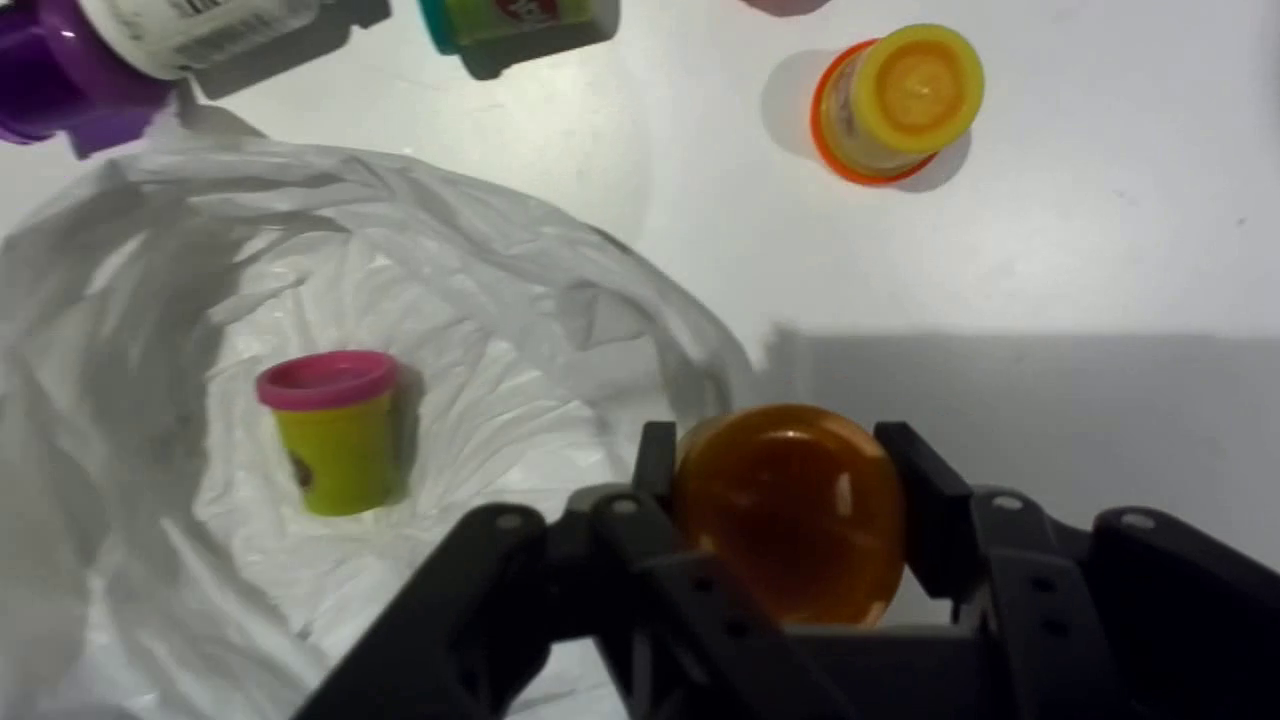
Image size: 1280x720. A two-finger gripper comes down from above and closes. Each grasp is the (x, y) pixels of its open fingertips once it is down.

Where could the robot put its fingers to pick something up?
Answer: [[273, 433], [435, 433]]

